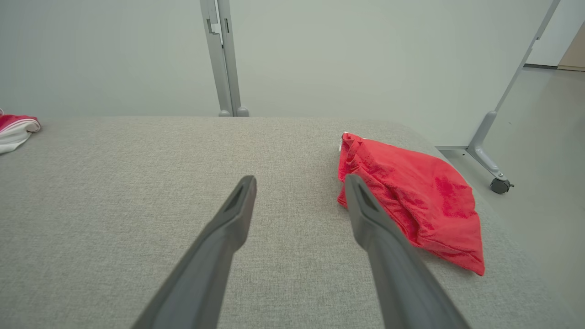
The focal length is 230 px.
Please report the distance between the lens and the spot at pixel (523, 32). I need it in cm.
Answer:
roughly 63.8 centimeters
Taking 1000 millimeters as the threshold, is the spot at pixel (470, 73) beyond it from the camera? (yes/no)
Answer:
no
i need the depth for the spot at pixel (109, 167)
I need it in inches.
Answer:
roughly 11.3 inches
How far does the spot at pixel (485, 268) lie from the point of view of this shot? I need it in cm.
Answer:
roughly 19.8 centimeters
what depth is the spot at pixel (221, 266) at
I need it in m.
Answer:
roughly 0.068 meters
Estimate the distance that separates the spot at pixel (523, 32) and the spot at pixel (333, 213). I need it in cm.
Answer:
roughly 88.5 centimeters
